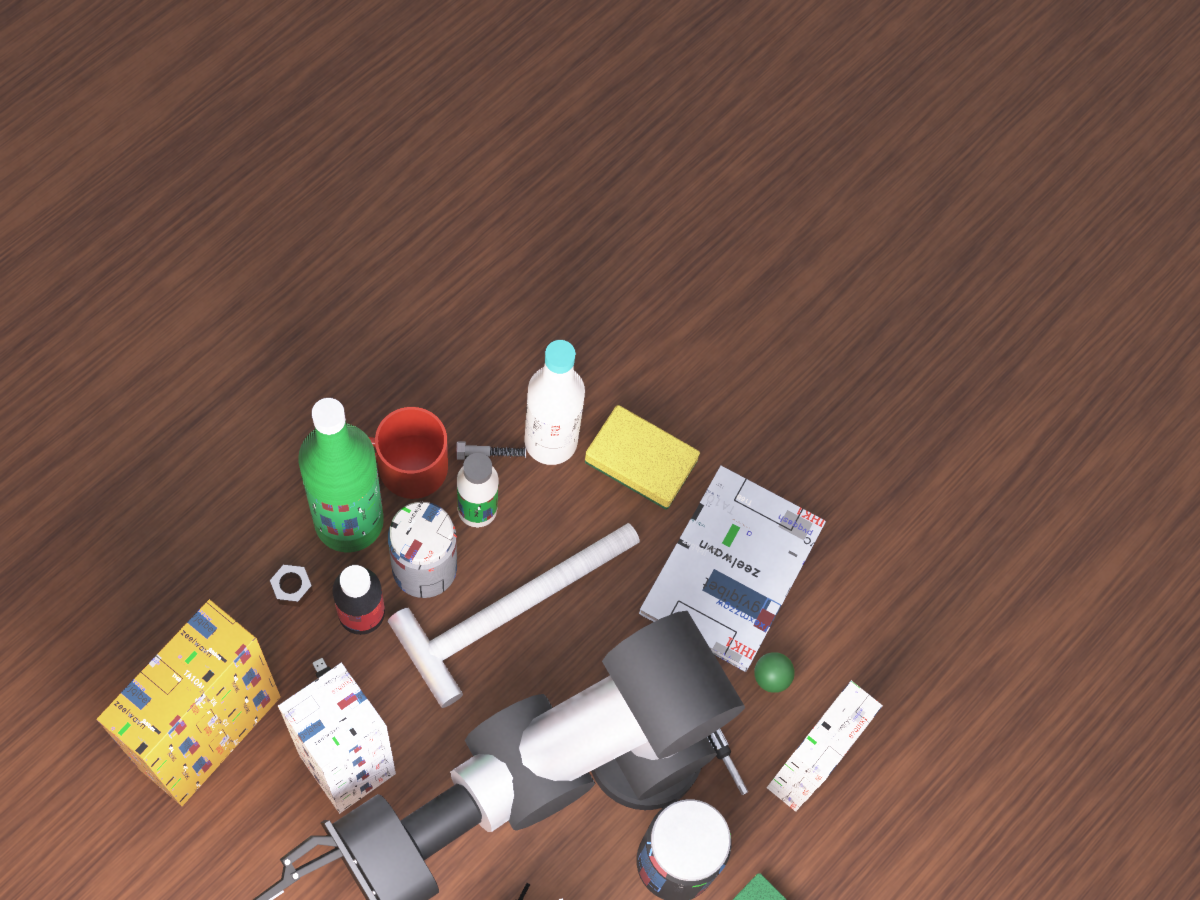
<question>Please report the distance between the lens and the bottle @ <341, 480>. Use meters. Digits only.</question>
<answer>1.75</answer>
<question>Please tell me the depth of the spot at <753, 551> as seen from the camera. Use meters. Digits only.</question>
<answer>1.95</answer>
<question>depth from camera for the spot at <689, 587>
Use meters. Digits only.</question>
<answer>1.93</answer>
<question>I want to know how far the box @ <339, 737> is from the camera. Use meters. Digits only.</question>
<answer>1.64</answer>
